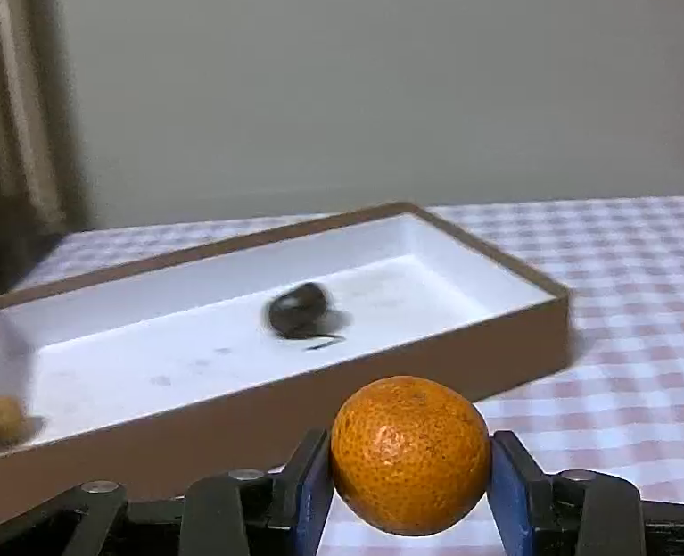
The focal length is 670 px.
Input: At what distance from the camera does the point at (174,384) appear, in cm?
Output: 38.6
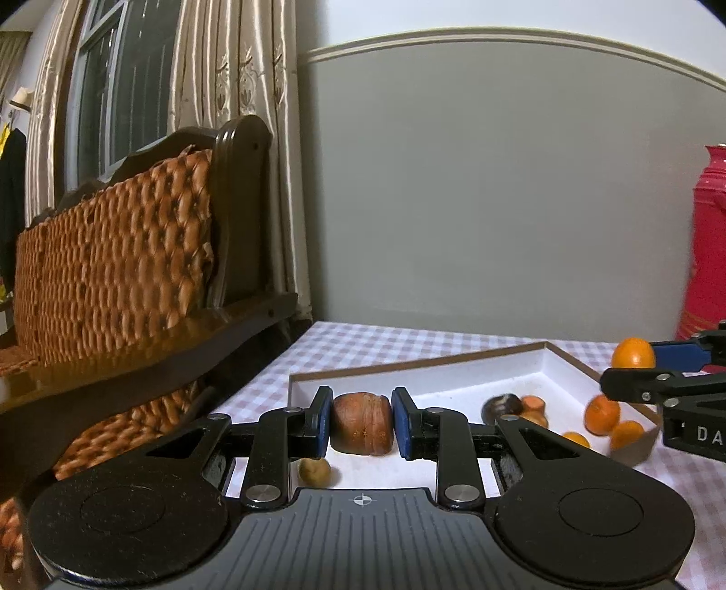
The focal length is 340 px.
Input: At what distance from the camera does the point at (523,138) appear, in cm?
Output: 47.3
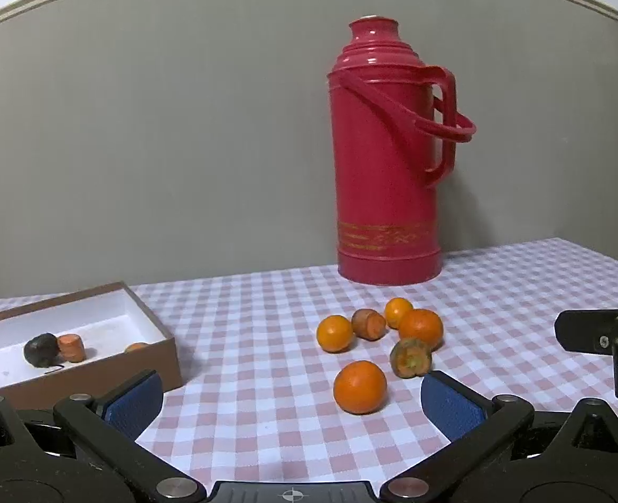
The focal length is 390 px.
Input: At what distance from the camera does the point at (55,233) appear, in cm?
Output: 59.0
